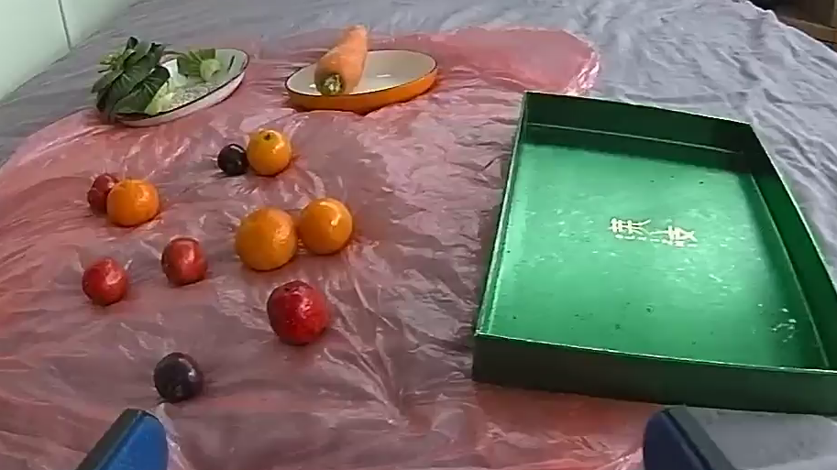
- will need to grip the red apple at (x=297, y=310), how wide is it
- I'd say 34 mm.
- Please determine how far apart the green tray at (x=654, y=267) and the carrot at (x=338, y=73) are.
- Estimated: 376 mm.
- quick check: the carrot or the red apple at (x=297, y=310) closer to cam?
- The red apple, it seems.
